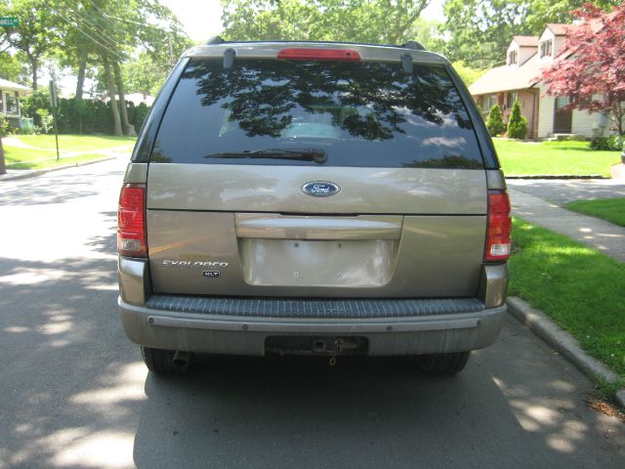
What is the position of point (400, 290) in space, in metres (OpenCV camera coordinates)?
(0.47, 0.30, 3.32)

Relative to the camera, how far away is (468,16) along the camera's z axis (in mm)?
59312

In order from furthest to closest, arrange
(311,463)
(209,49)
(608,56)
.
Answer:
(608,56) > (209,49) > (311,463)

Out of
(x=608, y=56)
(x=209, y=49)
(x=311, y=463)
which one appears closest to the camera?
(x=311, y=463)

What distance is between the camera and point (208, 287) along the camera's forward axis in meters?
3.27

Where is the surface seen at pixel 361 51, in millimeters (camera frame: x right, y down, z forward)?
(289, -1073, 3619)

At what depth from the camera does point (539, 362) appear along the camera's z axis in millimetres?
4543

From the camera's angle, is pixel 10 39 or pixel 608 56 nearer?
pixel 608 56

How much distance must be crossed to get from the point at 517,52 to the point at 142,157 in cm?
4227

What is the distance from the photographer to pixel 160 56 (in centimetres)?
5400

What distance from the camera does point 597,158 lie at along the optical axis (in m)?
20.8

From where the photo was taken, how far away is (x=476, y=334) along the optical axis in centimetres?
329

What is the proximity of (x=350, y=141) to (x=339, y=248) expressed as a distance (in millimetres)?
584

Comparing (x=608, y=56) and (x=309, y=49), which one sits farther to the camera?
(x=608, y=56)

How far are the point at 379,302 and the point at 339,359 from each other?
4.41ft

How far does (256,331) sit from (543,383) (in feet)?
7.13

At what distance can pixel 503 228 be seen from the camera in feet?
11.0

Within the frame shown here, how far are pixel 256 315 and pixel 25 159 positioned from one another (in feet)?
75.7

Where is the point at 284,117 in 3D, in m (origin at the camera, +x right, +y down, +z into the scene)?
(-0.15, -0.65, 3.42)

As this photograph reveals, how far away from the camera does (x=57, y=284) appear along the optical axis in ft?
20.8

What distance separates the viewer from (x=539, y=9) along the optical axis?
42594 mm

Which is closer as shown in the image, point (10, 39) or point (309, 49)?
point (309, 49)

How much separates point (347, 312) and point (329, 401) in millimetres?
884
